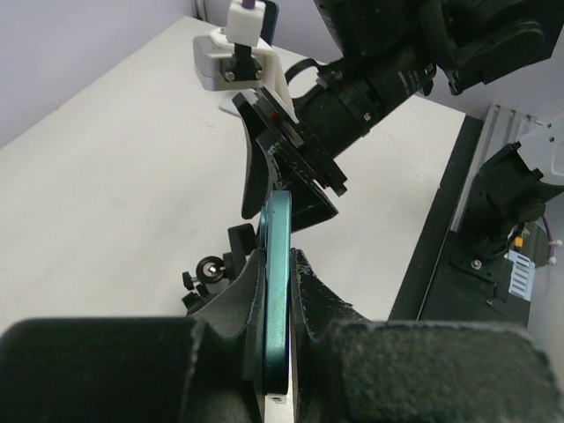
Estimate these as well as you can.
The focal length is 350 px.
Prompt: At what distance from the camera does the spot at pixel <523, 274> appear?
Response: About 0.500 m

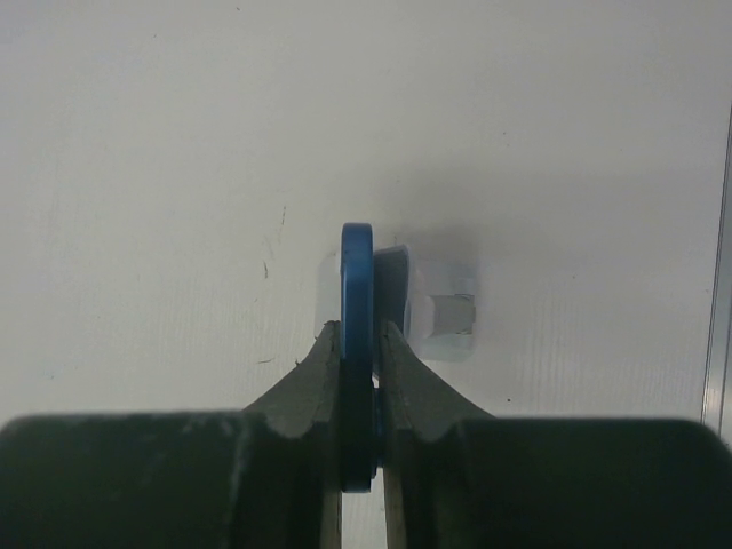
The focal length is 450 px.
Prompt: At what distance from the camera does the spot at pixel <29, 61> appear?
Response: About 0.409 m

